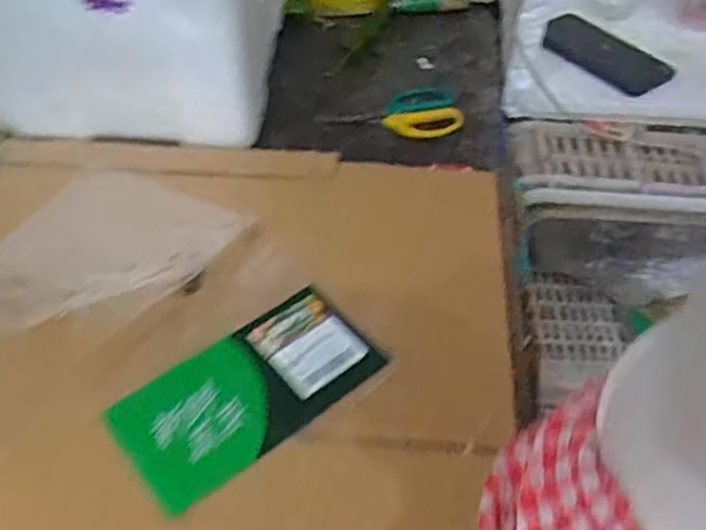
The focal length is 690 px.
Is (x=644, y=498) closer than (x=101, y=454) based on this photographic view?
Yes

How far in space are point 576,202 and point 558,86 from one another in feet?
0.393

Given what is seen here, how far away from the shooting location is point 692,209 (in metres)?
0.669

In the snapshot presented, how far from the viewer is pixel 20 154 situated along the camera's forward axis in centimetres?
62.5

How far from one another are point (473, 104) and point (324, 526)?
0.441 metres

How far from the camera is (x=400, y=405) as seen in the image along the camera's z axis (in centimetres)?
48.7

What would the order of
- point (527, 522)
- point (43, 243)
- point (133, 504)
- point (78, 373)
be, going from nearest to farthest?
point (527, 522)
point (133, 504)
point (78, 373)
point (43, 243)

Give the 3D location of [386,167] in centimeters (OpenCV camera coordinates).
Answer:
(3.1, -9.0, 63.9)

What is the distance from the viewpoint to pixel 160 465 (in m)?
0.451

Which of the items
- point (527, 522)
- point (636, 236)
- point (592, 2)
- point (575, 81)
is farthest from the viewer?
point (636, 236)

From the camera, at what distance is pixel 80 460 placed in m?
0.454

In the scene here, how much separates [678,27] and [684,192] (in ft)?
0.641

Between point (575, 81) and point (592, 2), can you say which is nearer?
point (575, 81)

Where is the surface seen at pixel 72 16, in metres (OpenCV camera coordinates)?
(-0.220, -0.195, 0.543)

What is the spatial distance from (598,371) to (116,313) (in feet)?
2.275

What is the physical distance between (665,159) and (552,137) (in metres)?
0.119

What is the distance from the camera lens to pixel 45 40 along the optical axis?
574 mm

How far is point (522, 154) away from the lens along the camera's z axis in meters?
0.737

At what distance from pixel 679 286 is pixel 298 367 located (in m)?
0.566

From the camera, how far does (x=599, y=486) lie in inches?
8.16

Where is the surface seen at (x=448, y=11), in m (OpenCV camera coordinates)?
(0.107, -0.284, 0.778)

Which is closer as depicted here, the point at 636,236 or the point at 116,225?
the point at 116,225

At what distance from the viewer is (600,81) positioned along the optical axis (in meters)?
0.705
